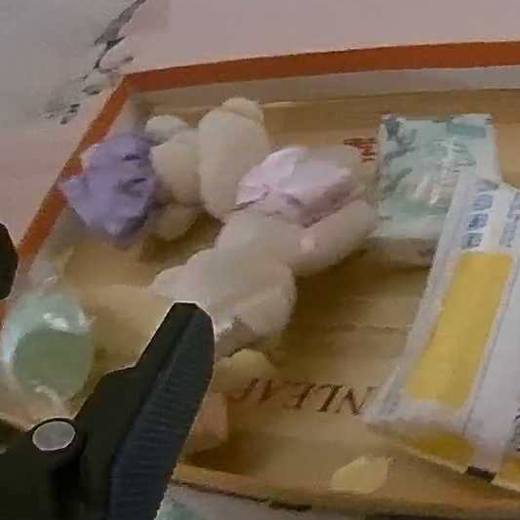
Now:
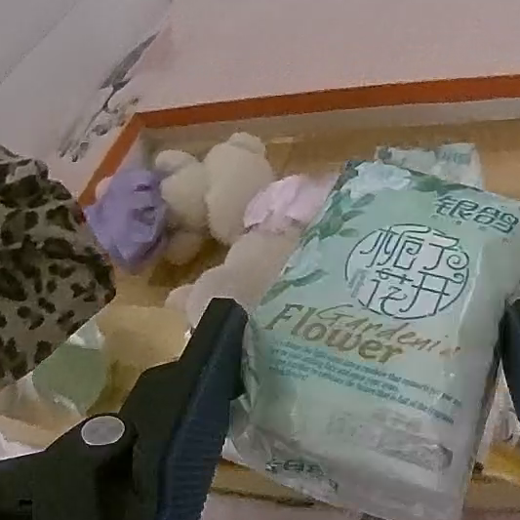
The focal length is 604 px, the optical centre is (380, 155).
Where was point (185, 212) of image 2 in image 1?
[176, 184]
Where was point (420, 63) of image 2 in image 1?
[430, 24]
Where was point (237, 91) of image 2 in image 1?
[236, 50]
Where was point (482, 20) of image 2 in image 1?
out of view
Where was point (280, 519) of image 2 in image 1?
out of view
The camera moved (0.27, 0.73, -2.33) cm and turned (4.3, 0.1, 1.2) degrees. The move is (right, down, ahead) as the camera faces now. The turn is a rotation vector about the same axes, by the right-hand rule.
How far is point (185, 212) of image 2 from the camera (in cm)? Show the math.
In image 1: (176, 184)
Lens distortion: too large to triangulate
Estimated depth ≈ 29.3 cm
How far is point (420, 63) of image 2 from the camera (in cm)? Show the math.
In image 1: (430, 24)
Lens distortion: small
With the camera's turn undone = (430, 24) rotated by (-4.3, -0.1, -1.2) degrees = (426, 70)
Parallax in y = 70 - 63 = 7 px, too small to triangulate
Estimated depth ≈ 42.8 cm
